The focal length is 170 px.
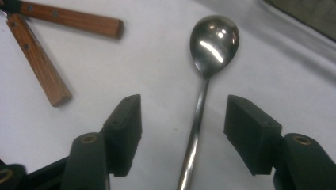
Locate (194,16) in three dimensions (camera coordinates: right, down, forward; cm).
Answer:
(2.2, -6.6, 14.4)

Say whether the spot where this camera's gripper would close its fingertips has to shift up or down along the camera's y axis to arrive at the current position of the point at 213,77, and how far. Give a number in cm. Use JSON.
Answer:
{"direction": "up", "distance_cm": 2.0}

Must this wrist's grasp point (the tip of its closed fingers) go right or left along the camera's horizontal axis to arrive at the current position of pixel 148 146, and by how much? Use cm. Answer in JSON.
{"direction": "left", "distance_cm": 2.4}

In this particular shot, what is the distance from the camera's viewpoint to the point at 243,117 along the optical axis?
0.082 metres

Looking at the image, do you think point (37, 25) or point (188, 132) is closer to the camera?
point (188, 132)

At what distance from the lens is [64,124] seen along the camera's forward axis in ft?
0.494

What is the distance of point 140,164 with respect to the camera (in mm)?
138

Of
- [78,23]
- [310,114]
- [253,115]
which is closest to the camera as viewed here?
[253,115]

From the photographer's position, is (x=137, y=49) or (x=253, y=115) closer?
(x=253, y=115)

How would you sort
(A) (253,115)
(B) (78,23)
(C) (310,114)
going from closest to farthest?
1. (A) (253,115)
2. (C) (310,114)
3. (B) (78,23)

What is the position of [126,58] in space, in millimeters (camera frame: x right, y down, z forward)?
(-36, -31, 148)

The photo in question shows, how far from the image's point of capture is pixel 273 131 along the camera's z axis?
0.068 metres

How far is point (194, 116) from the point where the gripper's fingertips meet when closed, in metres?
0.028

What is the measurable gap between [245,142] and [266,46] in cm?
9.0

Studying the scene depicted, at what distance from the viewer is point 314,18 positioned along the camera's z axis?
12.1 cm

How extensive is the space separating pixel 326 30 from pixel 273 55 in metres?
0.037

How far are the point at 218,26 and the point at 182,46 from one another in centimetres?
3.2

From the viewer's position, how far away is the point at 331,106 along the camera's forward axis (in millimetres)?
123

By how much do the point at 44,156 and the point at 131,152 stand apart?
0.395ft

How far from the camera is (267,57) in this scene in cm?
13.2

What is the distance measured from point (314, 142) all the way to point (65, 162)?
9.2cm

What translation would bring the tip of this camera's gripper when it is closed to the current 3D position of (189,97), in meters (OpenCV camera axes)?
(0.009, -0.004, 0.025)

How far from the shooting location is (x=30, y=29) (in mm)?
162

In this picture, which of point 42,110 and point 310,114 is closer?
point 310,114

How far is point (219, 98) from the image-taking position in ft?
0.441

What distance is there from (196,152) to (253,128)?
0.221 ft

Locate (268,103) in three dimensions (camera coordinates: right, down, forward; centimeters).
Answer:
(7.6, 0.6, 12.9)
